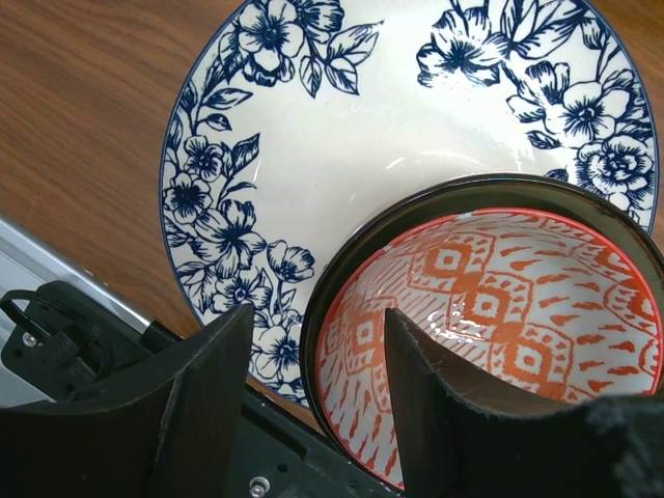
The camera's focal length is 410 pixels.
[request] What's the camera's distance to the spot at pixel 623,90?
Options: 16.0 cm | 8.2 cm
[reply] 16.0 cm
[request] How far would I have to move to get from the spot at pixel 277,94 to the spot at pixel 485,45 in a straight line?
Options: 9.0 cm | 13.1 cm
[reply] 9.0 cm
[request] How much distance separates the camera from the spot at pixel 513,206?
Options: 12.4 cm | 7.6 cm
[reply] 12.4 cm
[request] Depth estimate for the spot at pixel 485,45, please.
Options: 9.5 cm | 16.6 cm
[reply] 16.6 cm
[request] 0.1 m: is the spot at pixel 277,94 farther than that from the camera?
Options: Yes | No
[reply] Yes
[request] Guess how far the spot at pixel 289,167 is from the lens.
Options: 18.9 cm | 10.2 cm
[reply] 18.9 cm
